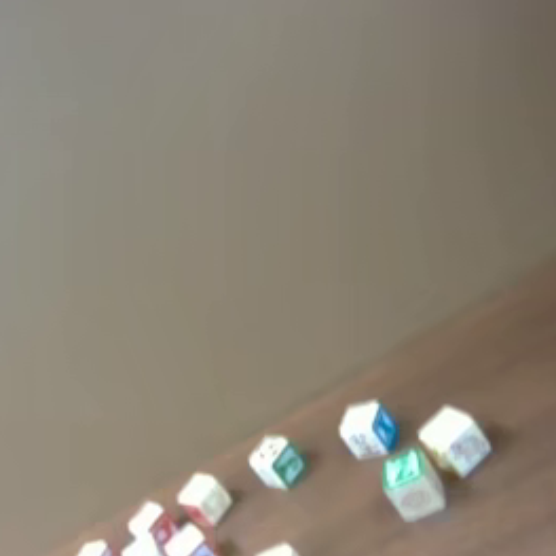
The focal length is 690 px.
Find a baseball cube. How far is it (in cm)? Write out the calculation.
Position in the image: (413, 489)
Edge pixels: (397, 455), (427, 515)
Size in pixels = √((427 − 397)² + (515 − 455)²) = 67 px
Actual size ≈ 4.3 cm
Distance from the camera = focal length × actual size / size in pixels = 690 × 4.3 / 67 = 44.3 cm
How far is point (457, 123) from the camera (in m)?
0.605
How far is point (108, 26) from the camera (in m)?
0.587
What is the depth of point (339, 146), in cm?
61.4
